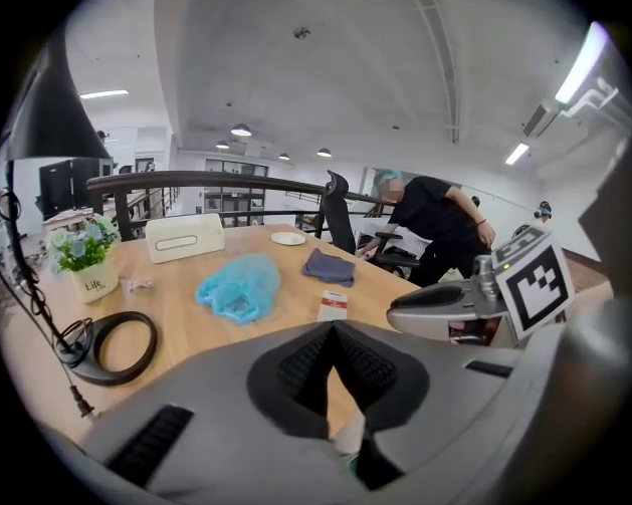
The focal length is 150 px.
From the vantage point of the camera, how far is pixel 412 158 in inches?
148.61

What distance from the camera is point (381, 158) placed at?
4.287 metres

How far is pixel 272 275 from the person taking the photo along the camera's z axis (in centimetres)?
34.2

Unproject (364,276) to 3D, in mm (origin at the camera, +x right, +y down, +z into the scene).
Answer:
(158, 80, 480)

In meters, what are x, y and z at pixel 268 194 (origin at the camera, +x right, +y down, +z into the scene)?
(-2.022, -2.461, 6.052)

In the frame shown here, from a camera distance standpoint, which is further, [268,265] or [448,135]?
[448,135]

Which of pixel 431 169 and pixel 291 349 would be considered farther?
pixel 431 169

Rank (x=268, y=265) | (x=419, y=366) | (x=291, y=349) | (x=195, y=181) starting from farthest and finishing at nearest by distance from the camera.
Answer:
(x=195, y=181) > (x=268, y=265) > (x=291, y=349) > (x=419, y=366)

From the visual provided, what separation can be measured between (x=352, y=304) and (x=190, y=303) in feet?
1.184

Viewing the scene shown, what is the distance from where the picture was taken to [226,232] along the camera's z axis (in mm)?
631

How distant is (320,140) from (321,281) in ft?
19.982

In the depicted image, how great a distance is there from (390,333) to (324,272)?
0.349 m

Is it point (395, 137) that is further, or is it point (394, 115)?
point (395, 137)

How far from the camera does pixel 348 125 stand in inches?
149.32

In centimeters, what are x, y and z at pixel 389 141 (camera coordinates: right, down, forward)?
(230.6, -359.1, 384.1)

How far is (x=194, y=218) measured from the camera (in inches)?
16.54

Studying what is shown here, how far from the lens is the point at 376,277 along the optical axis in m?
0.485

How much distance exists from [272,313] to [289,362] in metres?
0.256

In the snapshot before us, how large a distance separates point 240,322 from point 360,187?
6.020 metres

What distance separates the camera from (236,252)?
0.491 m

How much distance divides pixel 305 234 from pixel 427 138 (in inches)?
211.11

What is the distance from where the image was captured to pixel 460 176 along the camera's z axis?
10.277ft

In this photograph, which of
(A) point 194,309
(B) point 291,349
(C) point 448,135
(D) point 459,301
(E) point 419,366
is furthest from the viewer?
(C) point 448,135
